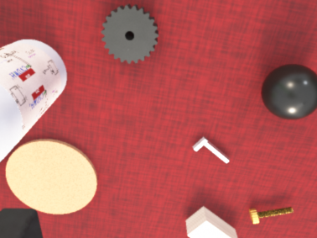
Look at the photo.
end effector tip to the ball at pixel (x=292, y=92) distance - 0.15 m
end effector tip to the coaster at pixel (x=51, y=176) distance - 0.22 m
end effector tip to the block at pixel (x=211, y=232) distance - 0.22 m
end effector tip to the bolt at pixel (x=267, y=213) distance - 0.24 m
